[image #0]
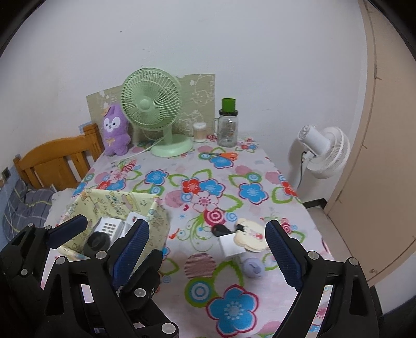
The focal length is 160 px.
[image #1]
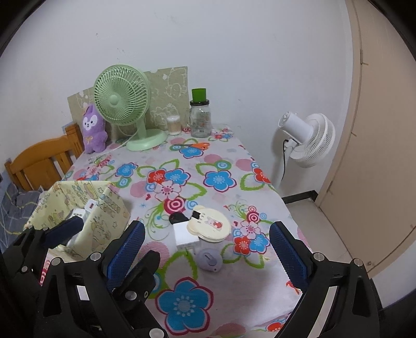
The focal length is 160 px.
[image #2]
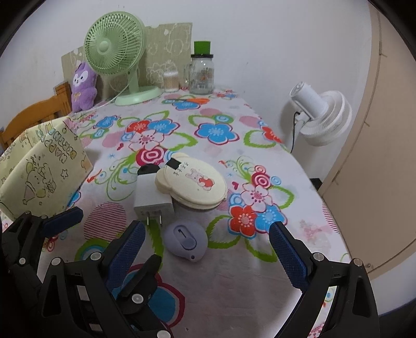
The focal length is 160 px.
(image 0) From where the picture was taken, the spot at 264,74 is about 23 inches away.
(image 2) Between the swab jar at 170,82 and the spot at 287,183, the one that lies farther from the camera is the swab jar at 170,82.
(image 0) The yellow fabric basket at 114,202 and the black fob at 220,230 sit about 9 inches from each other.
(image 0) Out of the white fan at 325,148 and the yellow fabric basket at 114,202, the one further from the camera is the white fan.
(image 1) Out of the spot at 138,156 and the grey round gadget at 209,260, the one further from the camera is the spot at 138,156.
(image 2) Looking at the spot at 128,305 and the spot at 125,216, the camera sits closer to the spot at 128,305.
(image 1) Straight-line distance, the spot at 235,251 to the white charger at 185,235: 4 inches.
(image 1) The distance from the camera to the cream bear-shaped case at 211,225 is 11 inches.
